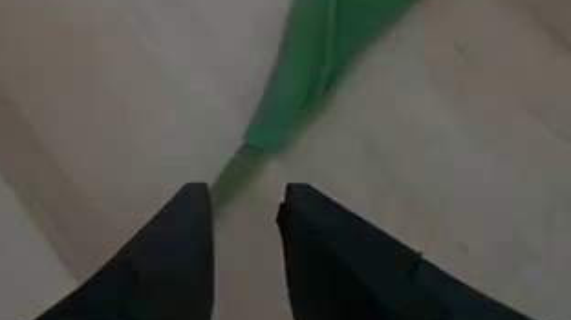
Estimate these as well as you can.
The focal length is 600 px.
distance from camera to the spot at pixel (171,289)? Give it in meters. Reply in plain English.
It's about 0.066 m away.
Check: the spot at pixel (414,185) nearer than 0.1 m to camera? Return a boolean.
false
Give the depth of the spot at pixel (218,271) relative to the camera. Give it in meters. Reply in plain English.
Roughly 0.140 m from the viewpoint.
